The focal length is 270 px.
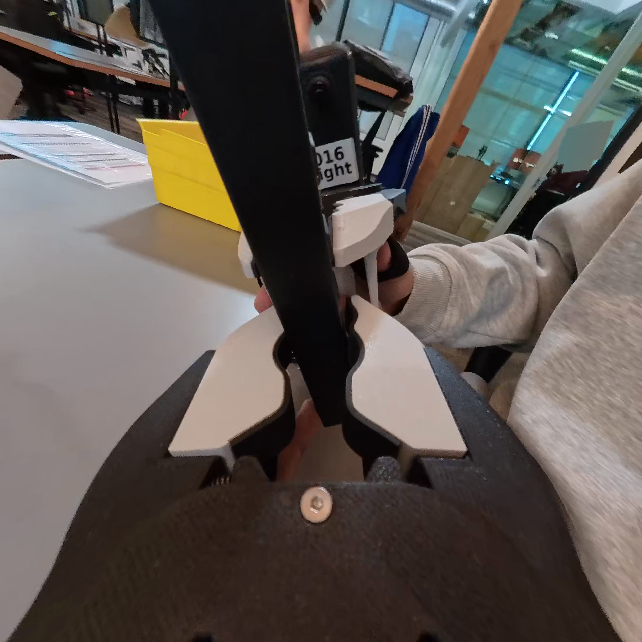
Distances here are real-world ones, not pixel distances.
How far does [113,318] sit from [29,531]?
0.485ft

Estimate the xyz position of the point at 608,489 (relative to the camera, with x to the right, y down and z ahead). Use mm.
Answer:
(178, 104, 167)

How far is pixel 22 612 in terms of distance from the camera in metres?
0.104

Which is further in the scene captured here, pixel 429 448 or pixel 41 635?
pixel 429 448

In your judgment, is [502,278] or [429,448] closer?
[429,448]

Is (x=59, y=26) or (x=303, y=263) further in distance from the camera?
(x=59, y=26)

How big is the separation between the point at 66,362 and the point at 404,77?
1.735 meters

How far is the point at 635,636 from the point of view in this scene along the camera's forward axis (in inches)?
5.13

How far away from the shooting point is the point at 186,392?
3.07 inches

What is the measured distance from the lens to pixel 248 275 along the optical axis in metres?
0.104

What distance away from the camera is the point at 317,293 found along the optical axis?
0.287 ft

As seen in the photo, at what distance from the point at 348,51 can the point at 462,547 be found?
23.0 centimetres

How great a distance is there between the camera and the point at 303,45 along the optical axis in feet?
4.378

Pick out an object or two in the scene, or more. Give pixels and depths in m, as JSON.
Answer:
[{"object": "yellow bin", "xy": [184, 170], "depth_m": 0.369}, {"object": "grey table", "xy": [87, 312], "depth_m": 0.221}, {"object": "printed sheet", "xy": [73, 149], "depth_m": 0.479}]

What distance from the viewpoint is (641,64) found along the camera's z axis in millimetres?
2789

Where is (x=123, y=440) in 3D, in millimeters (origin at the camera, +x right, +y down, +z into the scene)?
(-48, 29, 65)

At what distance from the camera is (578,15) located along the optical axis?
10.788ft

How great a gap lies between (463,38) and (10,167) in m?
6.526
